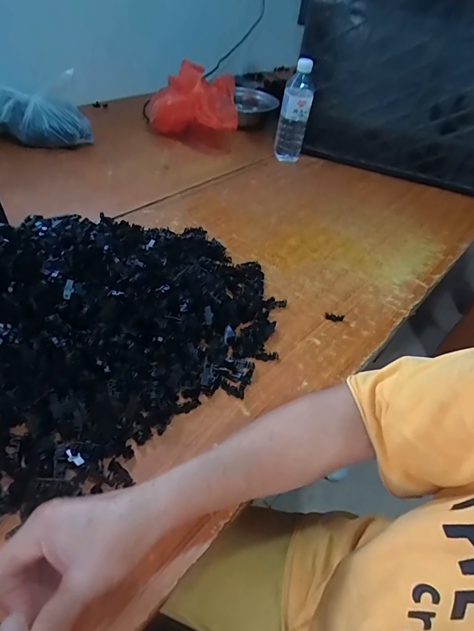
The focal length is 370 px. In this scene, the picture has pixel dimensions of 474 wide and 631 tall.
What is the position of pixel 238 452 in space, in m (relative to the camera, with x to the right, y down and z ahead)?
(0.001, 0.117, 0.311)

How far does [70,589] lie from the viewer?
248mm

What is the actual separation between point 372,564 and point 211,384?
246mm

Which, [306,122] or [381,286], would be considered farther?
[306,122]

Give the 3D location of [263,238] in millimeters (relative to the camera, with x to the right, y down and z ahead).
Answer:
(50, -144, 681)

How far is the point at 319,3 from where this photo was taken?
0.83m

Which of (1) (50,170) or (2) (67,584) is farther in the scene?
(1) (50,170)

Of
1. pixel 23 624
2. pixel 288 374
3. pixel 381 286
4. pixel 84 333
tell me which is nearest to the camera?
pixel 23 624

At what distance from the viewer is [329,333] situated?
0.55 meters

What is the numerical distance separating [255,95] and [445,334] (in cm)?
115.5

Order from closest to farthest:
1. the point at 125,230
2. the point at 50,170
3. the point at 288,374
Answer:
the point at 288,374
the point at 125,230
the point at 50,170

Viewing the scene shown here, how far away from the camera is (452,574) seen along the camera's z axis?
0.734 ft

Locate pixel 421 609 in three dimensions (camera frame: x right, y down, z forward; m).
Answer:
(0.114, 0.182, 0.226)

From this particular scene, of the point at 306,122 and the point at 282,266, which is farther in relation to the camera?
the point at 306,122

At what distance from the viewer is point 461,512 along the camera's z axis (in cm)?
23.1

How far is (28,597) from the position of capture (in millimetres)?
254

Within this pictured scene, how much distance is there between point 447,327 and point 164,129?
1317 millimetres

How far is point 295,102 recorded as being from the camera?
851 mm

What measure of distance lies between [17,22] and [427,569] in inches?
72.27

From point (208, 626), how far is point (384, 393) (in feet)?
1.12

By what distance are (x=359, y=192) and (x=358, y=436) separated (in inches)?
27.44

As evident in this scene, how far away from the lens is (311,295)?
0.60 meters

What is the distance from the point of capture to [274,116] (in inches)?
41.76
